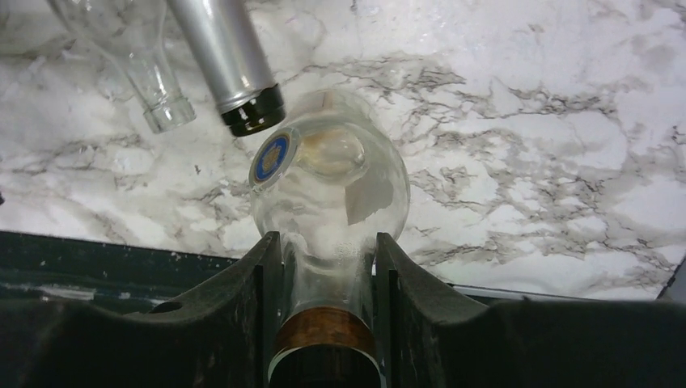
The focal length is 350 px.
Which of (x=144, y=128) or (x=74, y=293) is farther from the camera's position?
(x=74, y=293)

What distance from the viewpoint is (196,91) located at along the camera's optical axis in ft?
0.96

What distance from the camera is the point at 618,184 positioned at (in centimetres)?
34.1

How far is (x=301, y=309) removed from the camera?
0.11 m

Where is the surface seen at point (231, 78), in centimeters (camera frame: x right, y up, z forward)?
(-4.5, 4.7, 14.0)

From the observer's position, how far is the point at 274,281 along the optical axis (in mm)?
127

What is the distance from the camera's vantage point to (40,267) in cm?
36.1

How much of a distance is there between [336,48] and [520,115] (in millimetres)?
173

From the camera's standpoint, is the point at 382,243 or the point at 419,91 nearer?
the point at 382,243

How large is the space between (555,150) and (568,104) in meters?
0.04

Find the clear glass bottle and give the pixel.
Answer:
(332, 182)

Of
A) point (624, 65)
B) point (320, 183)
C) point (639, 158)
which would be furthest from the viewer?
point (639, 158)

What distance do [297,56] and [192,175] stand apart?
14.4 cm

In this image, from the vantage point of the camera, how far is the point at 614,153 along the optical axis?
1.076ft

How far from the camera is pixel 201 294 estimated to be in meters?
0.08

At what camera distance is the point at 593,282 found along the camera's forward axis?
0.39 meters

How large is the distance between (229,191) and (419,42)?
213 mm

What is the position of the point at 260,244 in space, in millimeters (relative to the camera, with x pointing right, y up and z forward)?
(-31, -18, 130)
